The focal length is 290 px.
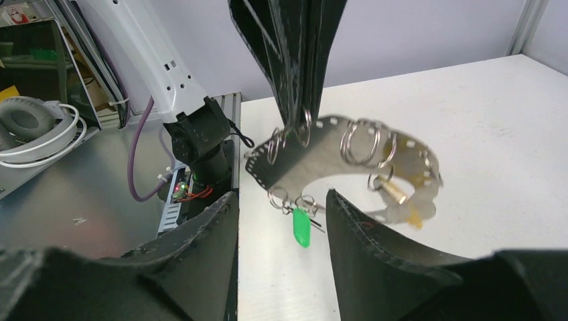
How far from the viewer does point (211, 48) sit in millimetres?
671

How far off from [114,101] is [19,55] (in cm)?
20.9

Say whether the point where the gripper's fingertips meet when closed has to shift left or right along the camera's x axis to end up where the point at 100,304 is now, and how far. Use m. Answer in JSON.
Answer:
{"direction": "left", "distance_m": 0.026}

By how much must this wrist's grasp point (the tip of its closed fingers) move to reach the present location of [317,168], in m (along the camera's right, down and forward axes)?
(0.020, -0.014, 0.013)

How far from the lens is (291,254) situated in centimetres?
38.3

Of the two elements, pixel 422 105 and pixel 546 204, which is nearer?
pixel 546 204

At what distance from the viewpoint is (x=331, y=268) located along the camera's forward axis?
361 mm

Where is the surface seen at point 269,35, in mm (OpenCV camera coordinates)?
(-8, -64, 143)

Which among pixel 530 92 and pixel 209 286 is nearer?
pixel 209 286

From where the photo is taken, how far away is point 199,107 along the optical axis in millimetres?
419

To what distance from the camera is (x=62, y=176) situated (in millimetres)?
585

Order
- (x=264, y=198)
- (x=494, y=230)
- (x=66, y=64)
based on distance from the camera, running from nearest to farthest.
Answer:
(x=494, y=230), (x=264, y=198), (x=66, y=64)

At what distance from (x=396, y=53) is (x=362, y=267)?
2.477ft

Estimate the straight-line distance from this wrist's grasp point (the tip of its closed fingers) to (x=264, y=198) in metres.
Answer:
0.316

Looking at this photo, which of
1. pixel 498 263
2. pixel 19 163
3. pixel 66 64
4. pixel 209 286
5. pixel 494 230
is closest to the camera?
pixel 498 263

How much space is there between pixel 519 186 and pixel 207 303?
48.5 cm

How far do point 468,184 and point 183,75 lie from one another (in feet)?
1.455

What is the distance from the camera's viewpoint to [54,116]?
68.1 cm

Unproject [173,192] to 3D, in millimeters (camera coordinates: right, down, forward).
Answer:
(-195, 53, 505)

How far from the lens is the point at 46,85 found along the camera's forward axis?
26.40 inches

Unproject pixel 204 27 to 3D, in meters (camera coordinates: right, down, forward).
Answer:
(-0.177, -0.300, 0.637)

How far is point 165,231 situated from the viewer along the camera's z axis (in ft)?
1.447

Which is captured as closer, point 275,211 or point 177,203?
point 275,211

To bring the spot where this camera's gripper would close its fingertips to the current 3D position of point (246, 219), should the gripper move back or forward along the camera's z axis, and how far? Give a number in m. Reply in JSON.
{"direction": "forward", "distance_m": 0.288}

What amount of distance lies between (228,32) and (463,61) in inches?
23.78

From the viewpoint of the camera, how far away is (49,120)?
0.668 m

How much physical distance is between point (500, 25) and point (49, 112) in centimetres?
109.4
